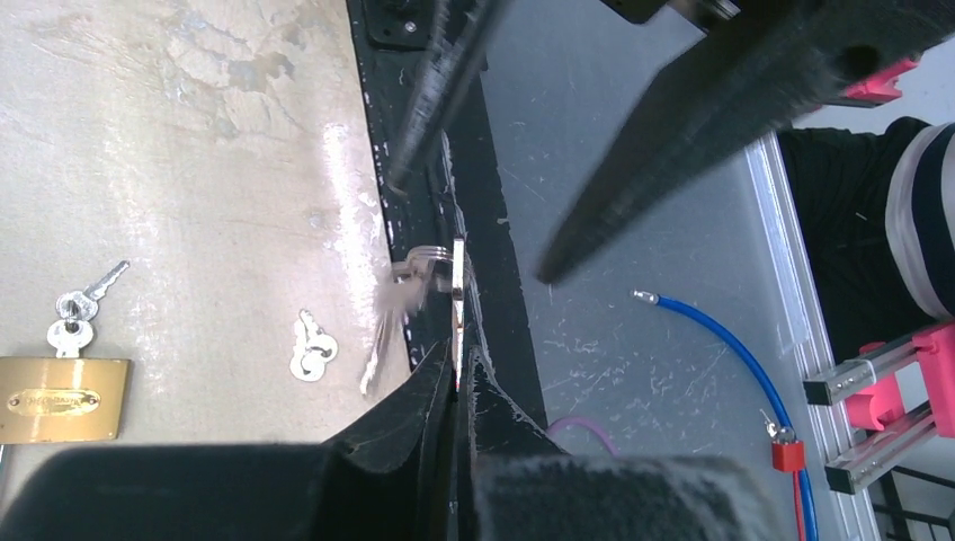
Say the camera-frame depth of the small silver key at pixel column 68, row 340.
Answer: 275 millimeters.
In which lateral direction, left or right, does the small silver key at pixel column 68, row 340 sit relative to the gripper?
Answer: Left.
